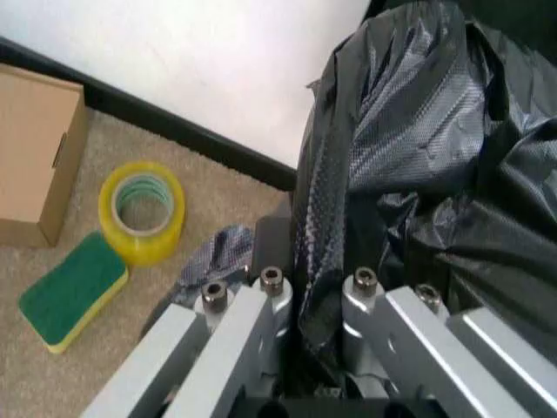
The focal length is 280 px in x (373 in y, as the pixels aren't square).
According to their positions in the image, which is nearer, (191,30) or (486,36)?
(486,36)

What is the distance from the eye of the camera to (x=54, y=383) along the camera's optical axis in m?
0.33

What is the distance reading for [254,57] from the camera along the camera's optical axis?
399mm

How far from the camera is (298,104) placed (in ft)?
1.44

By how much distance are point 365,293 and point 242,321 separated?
4.0 centimetres

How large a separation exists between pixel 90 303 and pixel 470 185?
1.376 feet

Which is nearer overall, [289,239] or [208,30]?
[289,239]

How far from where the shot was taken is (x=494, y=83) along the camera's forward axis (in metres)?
0.14

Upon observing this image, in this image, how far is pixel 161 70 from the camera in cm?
43.2

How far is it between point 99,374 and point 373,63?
0.41m

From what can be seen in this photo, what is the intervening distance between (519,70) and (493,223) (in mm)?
58

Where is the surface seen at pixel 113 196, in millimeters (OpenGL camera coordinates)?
(-246, 17, -423)

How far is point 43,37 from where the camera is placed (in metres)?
0.42

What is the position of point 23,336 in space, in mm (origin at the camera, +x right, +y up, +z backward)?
(-305, -113, -336)

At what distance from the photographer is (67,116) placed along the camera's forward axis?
419 mm

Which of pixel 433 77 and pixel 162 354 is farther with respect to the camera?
pixel 433 77

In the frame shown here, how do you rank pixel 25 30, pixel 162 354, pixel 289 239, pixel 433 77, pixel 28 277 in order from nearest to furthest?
1. pixel 162 354
2. pixel 289 239
3. pixel 433 77
4. pixel 28 277
5. pixel 25 30

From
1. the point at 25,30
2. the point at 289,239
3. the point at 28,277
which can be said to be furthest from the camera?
the point at 25,30

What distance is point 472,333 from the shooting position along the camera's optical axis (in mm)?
73

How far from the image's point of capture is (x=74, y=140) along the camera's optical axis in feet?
1.42

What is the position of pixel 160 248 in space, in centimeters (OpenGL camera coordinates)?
(-17.8, -4.3, -43.1)

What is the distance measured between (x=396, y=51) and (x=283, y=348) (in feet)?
0.36

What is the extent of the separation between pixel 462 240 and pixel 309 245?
0.11 m
